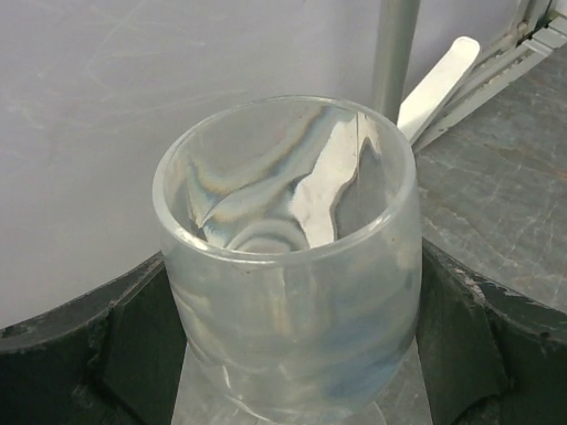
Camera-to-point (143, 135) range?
~299 mm
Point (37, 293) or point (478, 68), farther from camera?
point (478, 68)
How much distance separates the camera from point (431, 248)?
~128 mm
